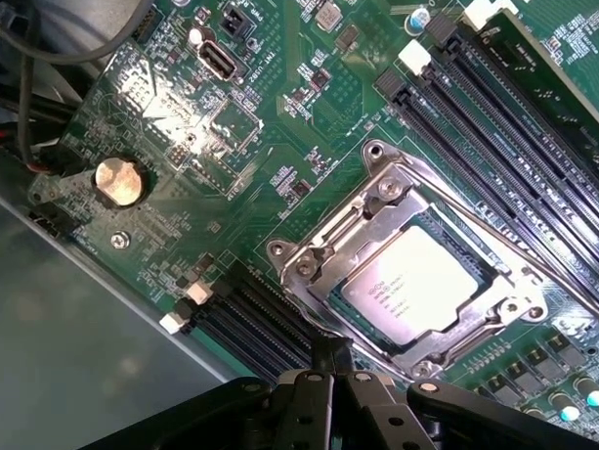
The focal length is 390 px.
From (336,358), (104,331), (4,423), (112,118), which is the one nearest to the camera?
(336,358)

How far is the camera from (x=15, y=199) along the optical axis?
16.6 cm

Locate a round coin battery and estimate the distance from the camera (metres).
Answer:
[118, 181], 0.156 metres

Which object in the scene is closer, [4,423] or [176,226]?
[176,226]

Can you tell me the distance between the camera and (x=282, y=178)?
6.03 inches

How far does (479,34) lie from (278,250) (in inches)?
4.18

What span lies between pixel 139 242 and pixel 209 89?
74 mm

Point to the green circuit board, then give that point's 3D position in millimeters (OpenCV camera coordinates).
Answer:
(280, 110), at (-7, -43, 144)

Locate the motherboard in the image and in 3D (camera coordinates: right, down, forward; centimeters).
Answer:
(184, 119), at (-4.5, -4.1, 15.0)

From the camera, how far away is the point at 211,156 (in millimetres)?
154

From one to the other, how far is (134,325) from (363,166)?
0.125 meters

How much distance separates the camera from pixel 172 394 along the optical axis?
7.33 inches

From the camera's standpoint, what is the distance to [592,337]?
6.27 inches

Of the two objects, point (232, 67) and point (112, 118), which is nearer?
point (232, 67)

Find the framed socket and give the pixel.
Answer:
(417, 285)

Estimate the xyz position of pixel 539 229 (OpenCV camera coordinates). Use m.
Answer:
(0.091, 0.002, 0.145)

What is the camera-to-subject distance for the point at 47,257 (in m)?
0.168

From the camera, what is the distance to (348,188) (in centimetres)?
15.1

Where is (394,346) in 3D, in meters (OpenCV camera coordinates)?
(0.041, 0.053, 0.166)

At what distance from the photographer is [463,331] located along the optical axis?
0.519ft

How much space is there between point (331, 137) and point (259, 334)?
9.2 centimetres
